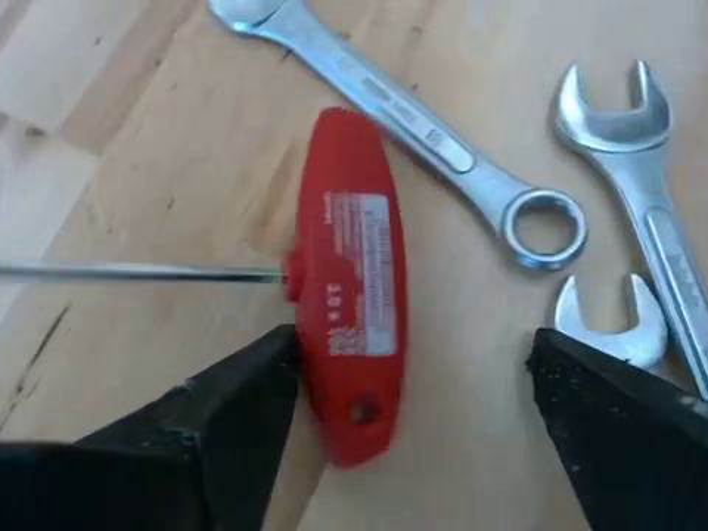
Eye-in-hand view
Point (x=255, y=127) appears at a camera distance of 125 millimetres.
Between point (x=235, y=126) and point (x=317, y=130), the nearer to the camera turns out to be point (x=317, y=130).
Point (x=378, y=31) sits 129 millimetres from the camera.
Measured point to point, point (x=704, y=164) and the wrenches at (x=409, y=126) are 75 millimetres apart.
From the lens, the wrenches at (x=409, y=126) are about 120 millimetres away.
The distance between the camera and point (x=101, y=95) comes out to 129 millimetres.
Seen from the camera, point (x=704, y=164) lies at a depth of 116 millimetres.
